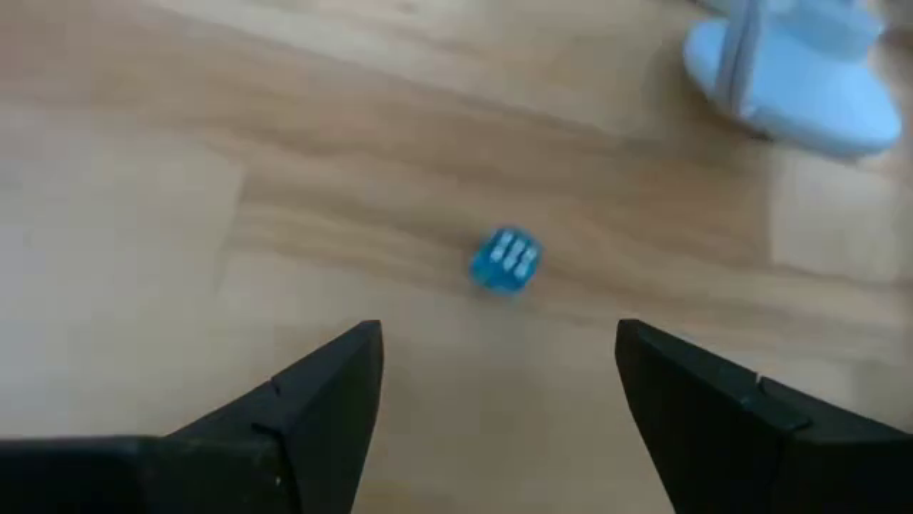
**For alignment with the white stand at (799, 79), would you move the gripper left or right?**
Right.

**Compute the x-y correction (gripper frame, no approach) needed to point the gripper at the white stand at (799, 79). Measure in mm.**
108 millimetres right / 58 millimetres up.

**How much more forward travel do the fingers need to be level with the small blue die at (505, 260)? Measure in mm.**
27 millimetres.

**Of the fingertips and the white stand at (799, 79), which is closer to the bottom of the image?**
The fingertips.

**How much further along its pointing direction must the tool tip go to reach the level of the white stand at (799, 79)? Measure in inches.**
3.0 inches.

